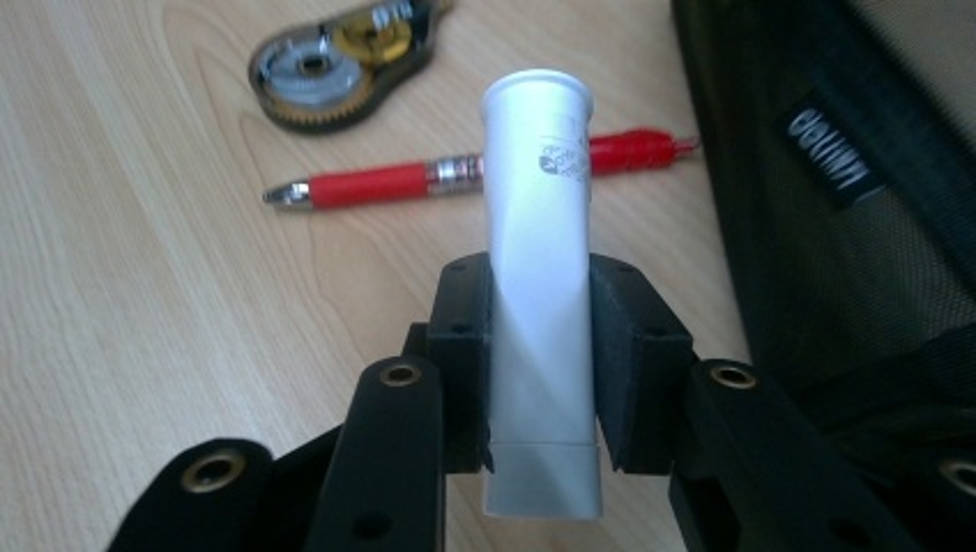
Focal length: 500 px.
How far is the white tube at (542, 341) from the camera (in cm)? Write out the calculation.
Real span: about 9.4 cm
Edges: (542, 70), (542, 516)
Apparent span = 516 - 70 = 446 px
Distance = focal length * real span / apparent span = 500 * 9.4 / 446 = 10.5 cm
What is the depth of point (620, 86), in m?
0.201
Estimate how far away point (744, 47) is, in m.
0.119
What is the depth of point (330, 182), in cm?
16.3
